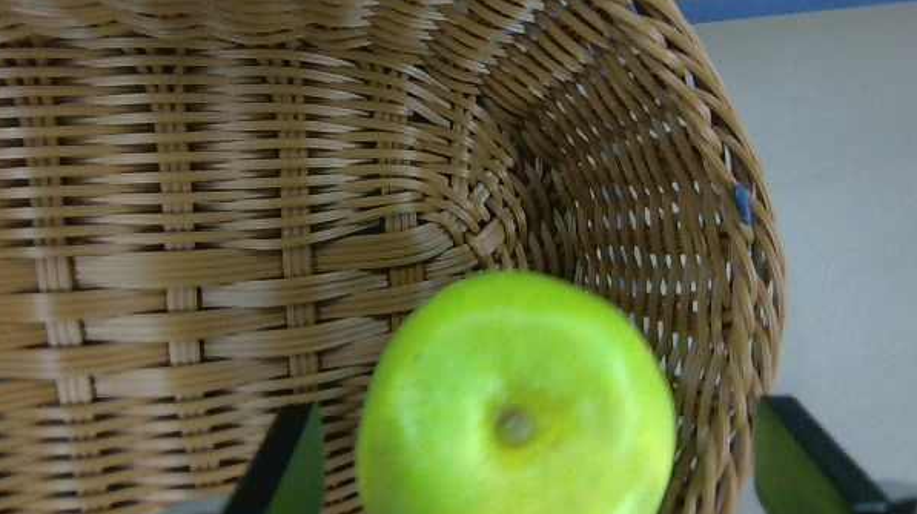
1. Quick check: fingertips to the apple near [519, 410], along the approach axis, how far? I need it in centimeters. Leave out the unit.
1.5
